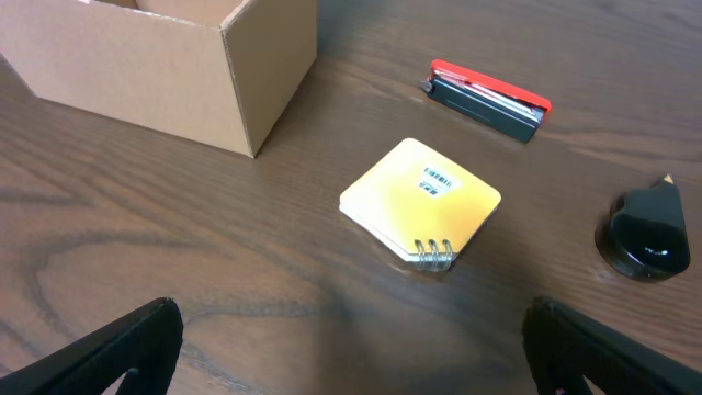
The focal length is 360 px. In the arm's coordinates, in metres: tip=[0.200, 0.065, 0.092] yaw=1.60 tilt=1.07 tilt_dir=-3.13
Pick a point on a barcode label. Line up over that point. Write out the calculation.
Barcode label: pixel (437, 182)
Spot straight below the gripper: (339, 387)
Offset right in the image: about 0.063 m
Offset up in the image: about 0.121 m
Image right, in the arm's axes = (cos(yaw), sin(yaw)) = (cos(1.60), sin(1.60)) = (-0.029, 1.000)
Image up, in the arm's axes = (-sin(yaw), cos(yaw)) = (-1.000, -0.029)
Move = offset right * image right + offset up * image up = 0.063 * (-0.029, 1.000) + 0.121 * (-1.000, -0.029) = (-0.123, 0.059) m
New position = tip + move = (0.200, 0.065) + (-0.123, 0.059) = (0.077, 0.124) m
Distance to move = sqrt((-0.123)^2 + 0.059^2) = 0.136 m
Lined up before the move (within 0.02 m)? 0.136 >= 0.02, so no
